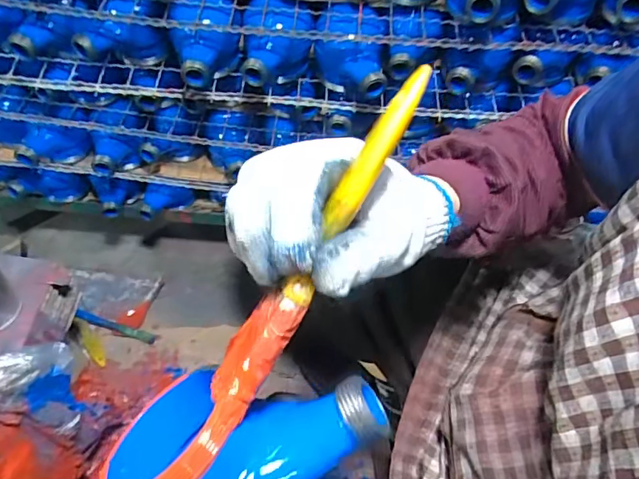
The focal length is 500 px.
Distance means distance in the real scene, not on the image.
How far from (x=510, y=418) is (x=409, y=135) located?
44.0 cm

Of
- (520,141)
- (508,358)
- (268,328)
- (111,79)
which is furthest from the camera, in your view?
(111,79)

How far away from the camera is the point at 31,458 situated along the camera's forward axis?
1.733ft

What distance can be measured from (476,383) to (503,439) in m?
0.049

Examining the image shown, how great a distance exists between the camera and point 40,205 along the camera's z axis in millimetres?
838

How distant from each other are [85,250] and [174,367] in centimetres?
30.6

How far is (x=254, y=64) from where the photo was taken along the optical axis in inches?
22.16

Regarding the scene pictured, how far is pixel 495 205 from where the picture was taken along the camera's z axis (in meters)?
0.347

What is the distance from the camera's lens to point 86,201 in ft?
2.794

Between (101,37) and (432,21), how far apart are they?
383 millimetres

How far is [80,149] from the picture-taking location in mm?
747

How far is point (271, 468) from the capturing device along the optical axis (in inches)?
8.91

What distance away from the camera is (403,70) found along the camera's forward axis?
1.966 feet

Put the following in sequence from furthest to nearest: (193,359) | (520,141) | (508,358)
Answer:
(193,359), (508,358), (520,141)

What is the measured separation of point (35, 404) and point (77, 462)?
0.130 m

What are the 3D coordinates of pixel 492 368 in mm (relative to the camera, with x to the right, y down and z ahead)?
(144, 108, 418)

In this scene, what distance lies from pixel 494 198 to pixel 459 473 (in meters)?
0.221

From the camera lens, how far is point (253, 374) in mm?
214

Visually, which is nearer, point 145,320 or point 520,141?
point 520,141

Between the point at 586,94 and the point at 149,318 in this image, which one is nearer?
the point at 586,94

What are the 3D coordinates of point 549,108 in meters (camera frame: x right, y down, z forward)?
(0.176, -0.100, 0.386)

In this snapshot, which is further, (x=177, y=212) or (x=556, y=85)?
(x=177, y=212)

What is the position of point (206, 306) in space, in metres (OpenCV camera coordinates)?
(-0.198, 0.119, 0.866)
